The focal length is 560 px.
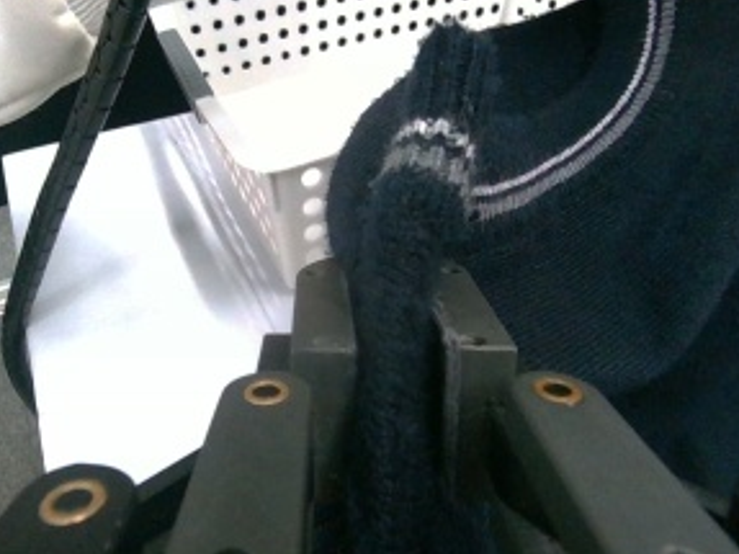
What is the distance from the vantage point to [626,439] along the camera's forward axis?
0.067 metres

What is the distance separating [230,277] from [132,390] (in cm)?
7.2

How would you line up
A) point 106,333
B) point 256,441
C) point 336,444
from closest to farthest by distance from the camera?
1. point 256,441
2. point 336,444
3. point 106,333

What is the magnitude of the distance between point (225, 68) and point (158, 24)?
0.083 m

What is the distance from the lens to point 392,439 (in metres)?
0.085

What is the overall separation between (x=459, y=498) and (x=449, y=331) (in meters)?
0.026

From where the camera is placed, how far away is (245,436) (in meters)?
0.065

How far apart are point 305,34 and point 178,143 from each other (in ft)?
0.380

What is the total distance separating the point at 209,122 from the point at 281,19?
175mm

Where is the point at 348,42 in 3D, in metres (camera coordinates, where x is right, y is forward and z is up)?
(-0.016, 0.398, 0.168)

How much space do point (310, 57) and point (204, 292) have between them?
0.207 metres

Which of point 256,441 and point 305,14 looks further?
point 305,14

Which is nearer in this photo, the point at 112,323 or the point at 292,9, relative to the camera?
the point at 112,323

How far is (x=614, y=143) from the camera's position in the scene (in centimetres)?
17.6

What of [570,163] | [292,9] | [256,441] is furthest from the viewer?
[292,9]

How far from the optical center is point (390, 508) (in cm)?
8.6

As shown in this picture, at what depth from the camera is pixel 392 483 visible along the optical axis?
0.085 meters

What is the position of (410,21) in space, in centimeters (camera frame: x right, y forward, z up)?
(3.0, 41.6, 19.0)

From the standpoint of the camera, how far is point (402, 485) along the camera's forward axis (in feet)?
0.282

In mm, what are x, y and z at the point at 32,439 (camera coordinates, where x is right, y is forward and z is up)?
(-556, 875, -268)

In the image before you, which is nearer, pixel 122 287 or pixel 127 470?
pixel 127 470

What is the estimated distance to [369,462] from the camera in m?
0.086

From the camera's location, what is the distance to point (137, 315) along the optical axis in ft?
0.843
